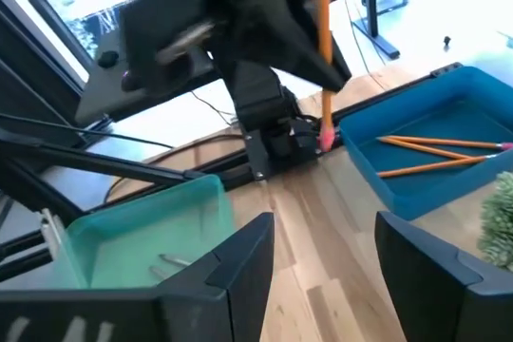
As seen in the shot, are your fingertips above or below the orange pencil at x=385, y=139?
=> below
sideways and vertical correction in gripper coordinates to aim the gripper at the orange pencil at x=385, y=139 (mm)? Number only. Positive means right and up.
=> 134, -77
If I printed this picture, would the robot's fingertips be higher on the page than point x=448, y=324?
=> yes
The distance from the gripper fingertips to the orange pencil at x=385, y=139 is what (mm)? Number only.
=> 447
